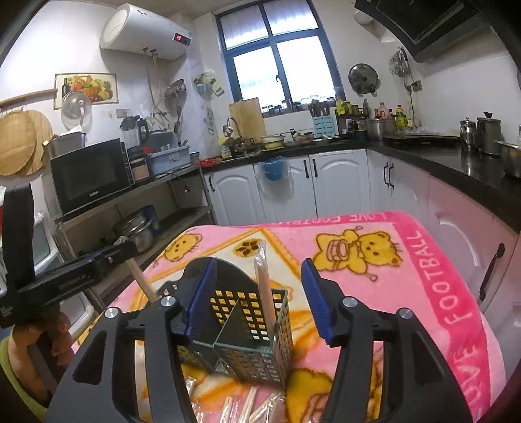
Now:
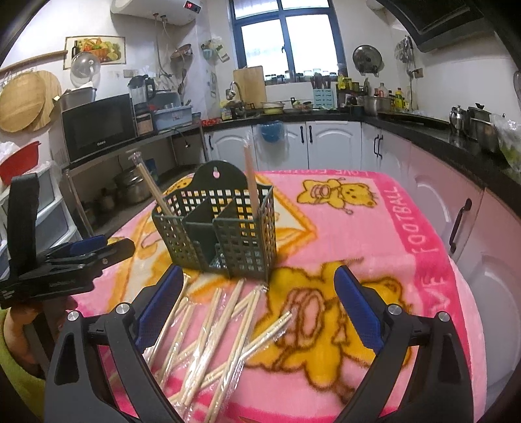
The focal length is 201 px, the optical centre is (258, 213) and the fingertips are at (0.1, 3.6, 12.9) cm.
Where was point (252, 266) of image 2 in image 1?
[266, 377]
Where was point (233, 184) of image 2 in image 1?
[236, 285]
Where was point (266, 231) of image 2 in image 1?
[281, 344]
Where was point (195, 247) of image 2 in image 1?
[196, 355]
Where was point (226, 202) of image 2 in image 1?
[229, 303]
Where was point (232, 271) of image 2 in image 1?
[243, 378]
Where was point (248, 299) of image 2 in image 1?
[263, 409]
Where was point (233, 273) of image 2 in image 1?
[244, 377]
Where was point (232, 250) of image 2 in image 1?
[241, 366]
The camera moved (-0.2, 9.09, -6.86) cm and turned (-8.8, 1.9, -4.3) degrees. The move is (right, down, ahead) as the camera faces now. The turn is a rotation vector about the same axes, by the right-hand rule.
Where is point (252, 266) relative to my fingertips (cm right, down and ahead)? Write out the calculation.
Match in image 1: (266, 377)
Lens distortion: too large to triangulate
Depth ≈ 27.4 cm
Right of the camera = (x − centre x) × depth ÷ focal length = (252 − 258) × 27.4 ÷ 201 = -0.8 cm
Down from the camera = (y − centre y) × depth ÷ focal length = (266 − 213) × 27.4 ÷ 201 = 7.2 cm
From the fingertips = (right, down, depth) − fingertips = (-0.8, 7.2, 27.4) − (0.1, 3.6, 12.9) = (-0.9, 3.6, 14.5) cm
Would the fingertips close on that exact spot? no
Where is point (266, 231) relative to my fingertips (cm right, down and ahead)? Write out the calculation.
Match in image 1: (281, 344)
Lens distortion: too large to triangulate
Depth ≈ 25.9 cm
Right of the camera = (x − centre x) × depth ÷ focal length = (266 − 258) × 25.9 ÷ 201 = 1.0 cm
Down from the camera = (y − centre y) × depth ÷ focal length = (231 − 213) × 25.9 ÷ 201 = 2.3 cm
From the fingertips = (right, down, depth) − fingertips = (1.0, 2.3, 25.9) − (0.1, 3.6, 12.9) = (0.9, -1.3, 13.0) cm
Would the fingertips close on that exact spot? no
